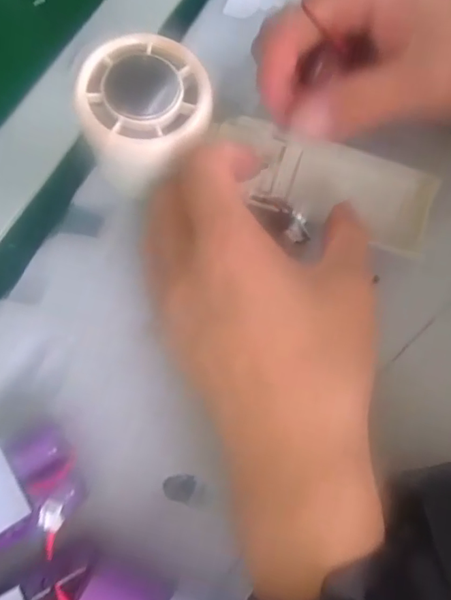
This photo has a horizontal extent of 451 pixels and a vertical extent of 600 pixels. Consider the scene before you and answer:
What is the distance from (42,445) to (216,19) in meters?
0.237

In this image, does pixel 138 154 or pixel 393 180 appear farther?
pixel 393 180

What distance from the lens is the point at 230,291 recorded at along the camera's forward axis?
0.550 ft

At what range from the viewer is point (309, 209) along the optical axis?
228mm

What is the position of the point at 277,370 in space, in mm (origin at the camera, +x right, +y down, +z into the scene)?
(17, 22, 161)

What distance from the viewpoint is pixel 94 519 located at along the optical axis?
206 millimetres

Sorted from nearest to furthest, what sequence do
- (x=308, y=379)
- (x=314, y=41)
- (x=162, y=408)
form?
(x=308, y=379)
(x=314, y=41)
(x=162, y=408)

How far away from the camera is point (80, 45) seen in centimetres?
28.7

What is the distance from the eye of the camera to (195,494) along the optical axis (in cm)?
21.5

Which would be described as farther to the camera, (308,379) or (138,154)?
(138,154)

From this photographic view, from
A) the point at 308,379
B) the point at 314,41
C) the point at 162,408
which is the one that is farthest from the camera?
the point at 162,408

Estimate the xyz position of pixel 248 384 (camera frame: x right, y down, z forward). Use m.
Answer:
(0.008, 0.027, 0.162)

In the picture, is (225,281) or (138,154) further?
(138,154)

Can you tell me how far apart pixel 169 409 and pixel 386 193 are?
142 mm

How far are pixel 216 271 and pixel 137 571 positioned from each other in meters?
0.113

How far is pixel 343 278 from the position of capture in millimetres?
183

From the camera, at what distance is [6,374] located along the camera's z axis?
0.228 metres

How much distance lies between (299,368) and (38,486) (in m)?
0.116

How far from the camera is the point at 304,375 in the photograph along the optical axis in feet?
0.525

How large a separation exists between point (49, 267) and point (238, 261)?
118 mm

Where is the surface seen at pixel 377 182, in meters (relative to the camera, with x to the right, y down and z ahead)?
(0.073, -0.057, 0.234)

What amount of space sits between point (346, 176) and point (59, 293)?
0.146 metres

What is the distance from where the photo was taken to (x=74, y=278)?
24.3 centimetres
